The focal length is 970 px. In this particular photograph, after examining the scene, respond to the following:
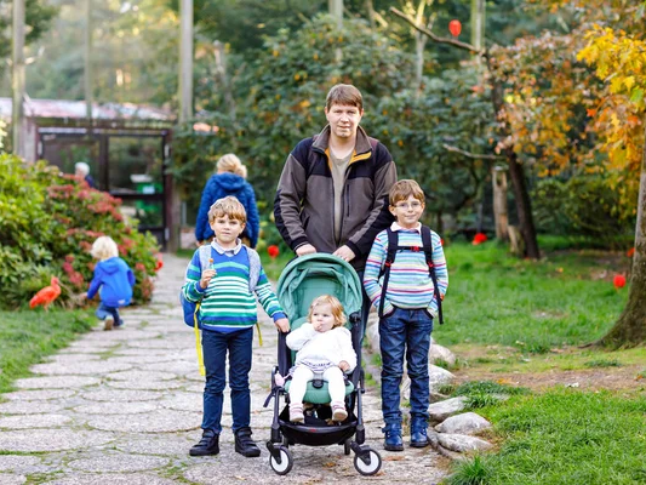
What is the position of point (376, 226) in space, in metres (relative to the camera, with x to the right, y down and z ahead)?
(0.30, -0.09, 5.39)

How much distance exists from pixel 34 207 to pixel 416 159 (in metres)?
8.27

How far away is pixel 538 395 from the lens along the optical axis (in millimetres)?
5780

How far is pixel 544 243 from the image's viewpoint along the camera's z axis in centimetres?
1831

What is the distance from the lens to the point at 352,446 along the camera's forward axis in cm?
481

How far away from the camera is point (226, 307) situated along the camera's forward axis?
5.22 m

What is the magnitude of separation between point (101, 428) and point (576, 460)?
9.43ft

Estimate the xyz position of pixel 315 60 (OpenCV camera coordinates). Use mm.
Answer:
(-138, -3478, 18548)

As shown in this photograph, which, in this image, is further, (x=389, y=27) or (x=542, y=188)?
(x=389, y=27)

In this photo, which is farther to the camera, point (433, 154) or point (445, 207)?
point (445, 207)

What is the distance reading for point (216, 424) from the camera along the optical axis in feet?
17.2

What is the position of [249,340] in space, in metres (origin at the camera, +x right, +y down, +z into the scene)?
(-0.40, 0.53, 5.33)

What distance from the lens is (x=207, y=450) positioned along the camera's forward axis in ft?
17.0

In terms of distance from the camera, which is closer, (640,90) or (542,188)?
(640,90)

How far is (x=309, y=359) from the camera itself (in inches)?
194

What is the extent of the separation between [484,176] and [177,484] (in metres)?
15.4

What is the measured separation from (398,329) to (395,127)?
1207 cm

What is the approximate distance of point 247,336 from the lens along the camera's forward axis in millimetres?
5322

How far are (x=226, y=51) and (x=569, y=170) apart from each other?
56.2ft

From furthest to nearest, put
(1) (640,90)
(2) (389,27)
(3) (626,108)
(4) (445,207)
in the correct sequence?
1. (2) (389,27)
2. (4) (445,207)
3. (3) (626,108)
4. (1) (640,90)

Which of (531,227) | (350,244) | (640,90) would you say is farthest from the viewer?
(531,227)

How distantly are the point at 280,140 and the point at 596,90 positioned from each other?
23.8 ft

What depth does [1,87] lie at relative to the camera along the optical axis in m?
48.8
